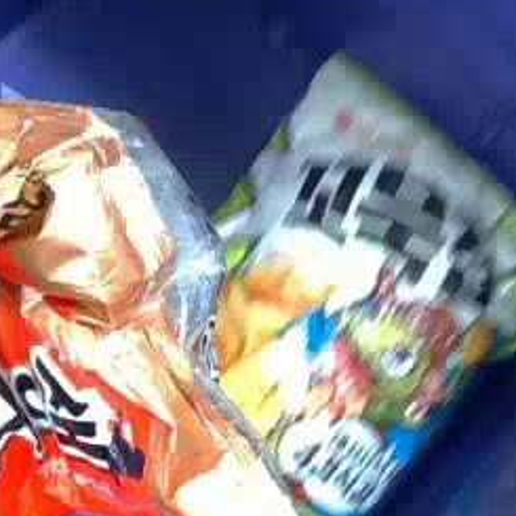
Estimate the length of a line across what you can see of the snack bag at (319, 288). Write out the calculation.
Physical size ≈ 11.0 cm
Edges: (226, 203), (450, 409)
Apparent size = sqrt((450 - 226)^2 + (409 - 203)^2) = 304 px
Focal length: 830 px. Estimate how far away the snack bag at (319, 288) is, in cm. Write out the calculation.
Depth = focal length * physical size / apparent size = 830 * 11.0 / 304 = 30.0 cm
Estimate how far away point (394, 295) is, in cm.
29.2
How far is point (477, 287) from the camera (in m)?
0.295
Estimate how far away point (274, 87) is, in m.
0.333
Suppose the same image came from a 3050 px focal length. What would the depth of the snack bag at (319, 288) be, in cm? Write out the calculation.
Depth = focal length * physical size / apparent size = 3050 * 11.0 / 304 = 110.4 cm
